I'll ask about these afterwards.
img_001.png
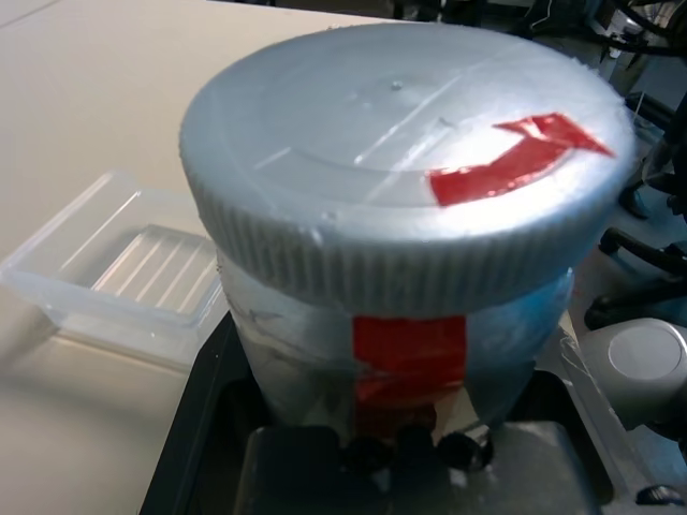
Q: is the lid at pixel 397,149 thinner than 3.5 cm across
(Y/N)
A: N
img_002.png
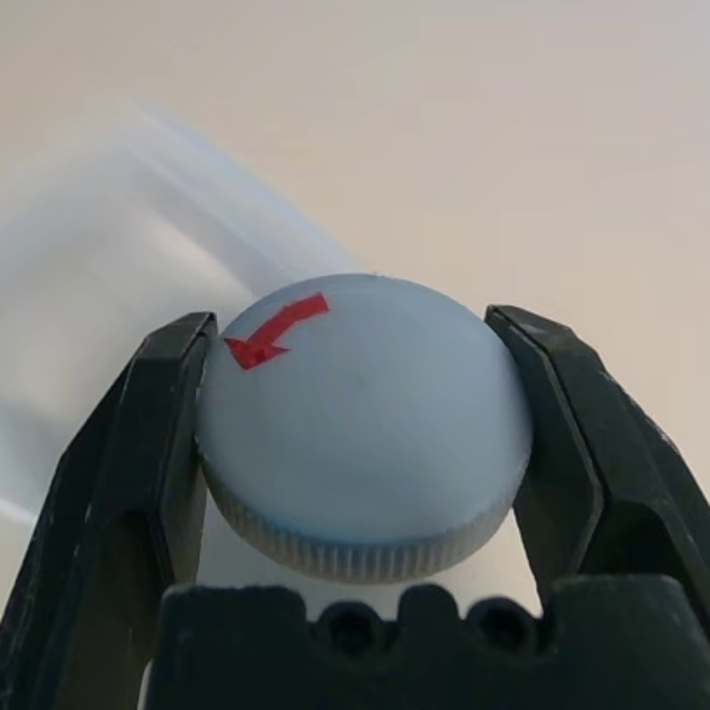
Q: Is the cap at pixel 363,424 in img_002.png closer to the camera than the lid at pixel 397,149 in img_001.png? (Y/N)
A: N
